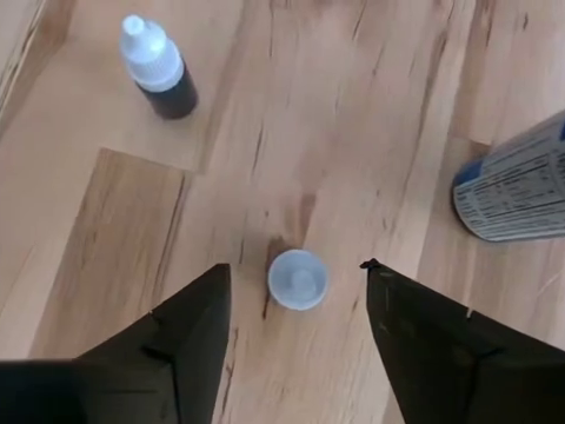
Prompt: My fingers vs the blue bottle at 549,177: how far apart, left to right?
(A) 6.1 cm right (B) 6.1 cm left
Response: A

